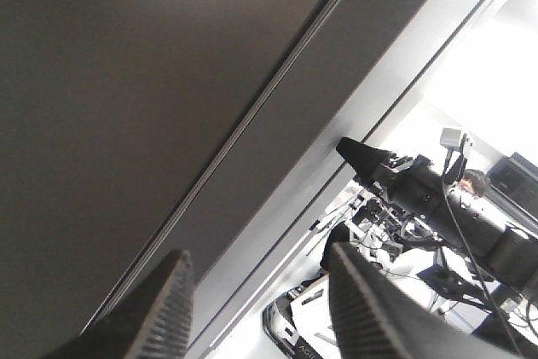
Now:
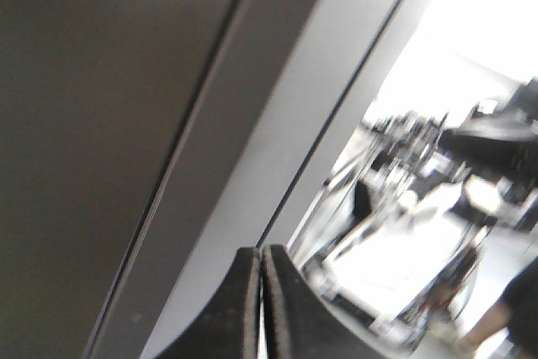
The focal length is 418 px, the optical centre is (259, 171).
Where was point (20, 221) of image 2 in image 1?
[17, 208]
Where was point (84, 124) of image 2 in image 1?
[121, 120]
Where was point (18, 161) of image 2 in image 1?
[33, 144]
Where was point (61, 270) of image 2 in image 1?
[52, 270]
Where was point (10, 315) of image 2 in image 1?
out of view
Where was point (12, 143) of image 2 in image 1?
[32, 124]
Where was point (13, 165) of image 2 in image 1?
[26, 148]
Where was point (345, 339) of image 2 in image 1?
on the gripper
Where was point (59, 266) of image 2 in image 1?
[50, 265]
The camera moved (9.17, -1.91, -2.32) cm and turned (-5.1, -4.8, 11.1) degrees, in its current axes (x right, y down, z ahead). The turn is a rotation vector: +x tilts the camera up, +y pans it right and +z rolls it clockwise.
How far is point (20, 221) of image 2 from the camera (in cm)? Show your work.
Same point in image 1: (17, 208)
Lens distortion: small
With the camera's turn undone = (17, 208) rotated by (5.1, 4.8, -11.1) degrees = (71, 210)
Disparity in x = 71 - 20 = 51 px
Pixels from centre = 71 - 259 = -188 px
Depth = (focal length * move right - pixels from centre * move ahead) / disparity = (418 * 9.17 - (-188) * (-2.32)) / 51 = (3833.06 - 436.16) / 51 = 3396.9 / 51 = 66.6 cm
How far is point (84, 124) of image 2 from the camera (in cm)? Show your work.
Same point in image 1: (121, 120)
Lens distortion: small
With the camera's turn undone = (121, 120) rotated by (5.1, 4.8, -11.1) degrees = (147, 108)
Disparity in x = 147 - 84 = 63 px
Pixels from centre = 147 - 259 = -112 px
Depth = (focal length * move right - pixels from centre * move ahead) / disparity = (418 * 9.17 - (-112) * (-2.32)) / 63 = (3833.06 - 259.84) / 63 = 3573.22 / 63 = 56.7 cm
